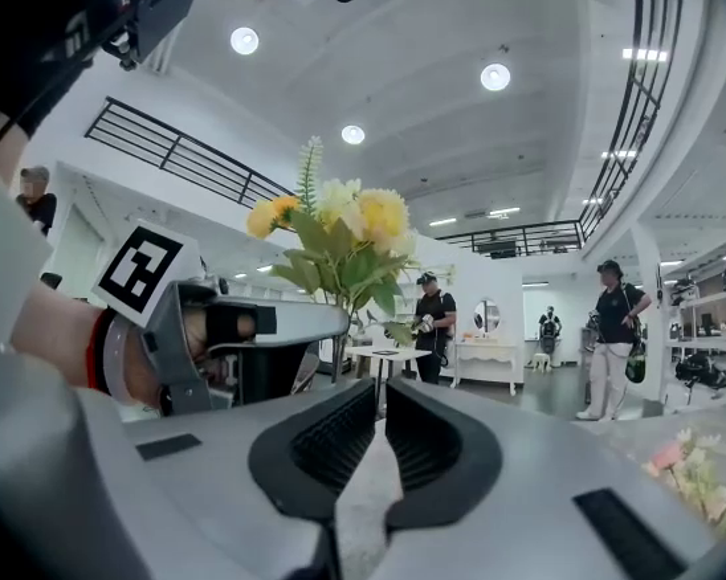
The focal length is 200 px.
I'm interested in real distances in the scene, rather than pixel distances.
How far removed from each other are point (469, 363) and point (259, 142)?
6109 millimetres

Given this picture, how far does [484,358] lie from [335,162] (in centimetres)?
573.3

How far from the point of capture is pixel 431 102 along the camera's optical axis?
323.5 centimetres

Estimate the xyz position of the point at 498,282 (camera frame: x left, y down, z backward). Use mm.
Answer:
(-2351, -98, -3025)

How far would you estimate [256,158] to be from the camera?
144.33 inches

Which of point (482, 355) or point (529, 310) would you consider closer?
point (482, 355)

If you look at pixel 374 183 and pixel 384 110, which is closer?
pixel 384 110

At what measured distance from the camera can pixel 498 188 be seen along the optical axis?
5.371 metres

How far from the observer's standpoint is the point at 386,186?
248.02 inches

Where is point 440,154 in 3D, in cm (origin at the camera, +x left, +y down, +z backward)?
(-213.4, -384.3, -467.0)

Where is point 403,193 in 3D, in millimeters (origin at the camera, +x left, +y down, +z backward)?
(-1409, -3445, -6594)

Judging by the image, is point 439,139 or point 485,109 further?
point 439,139

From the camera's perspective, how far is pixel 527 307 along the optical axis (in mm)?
4155

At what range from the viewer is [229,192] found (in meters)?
3.068

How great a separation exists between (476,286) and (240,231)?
4203 mm

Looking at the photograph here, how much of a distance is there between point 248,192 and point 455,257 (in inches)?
162.39

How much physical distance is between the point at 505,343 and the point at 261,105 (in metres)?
6.787

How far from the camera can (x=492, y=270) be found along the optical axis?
3.122 meters

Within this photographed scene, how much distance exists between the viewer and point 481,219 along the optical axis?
22.690 ft

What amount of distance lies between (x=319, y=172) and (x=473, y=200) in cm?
537.5

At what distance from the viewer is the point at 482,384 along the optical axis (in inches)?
113.60
